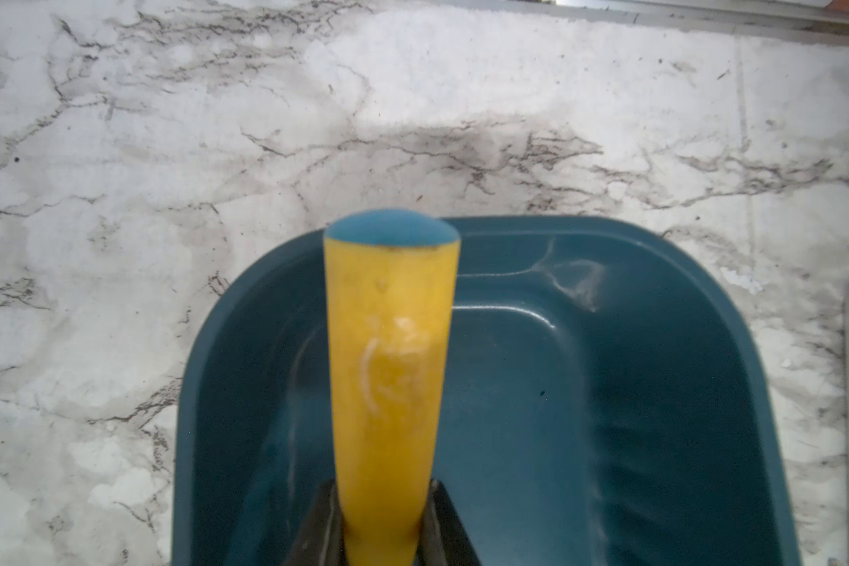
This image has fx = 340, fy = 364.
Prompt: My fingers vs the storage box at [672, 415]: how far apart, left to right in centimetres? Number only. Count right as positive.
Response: 10.3

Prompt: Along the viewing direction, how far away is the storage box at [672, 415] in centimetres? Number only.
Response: 11.7

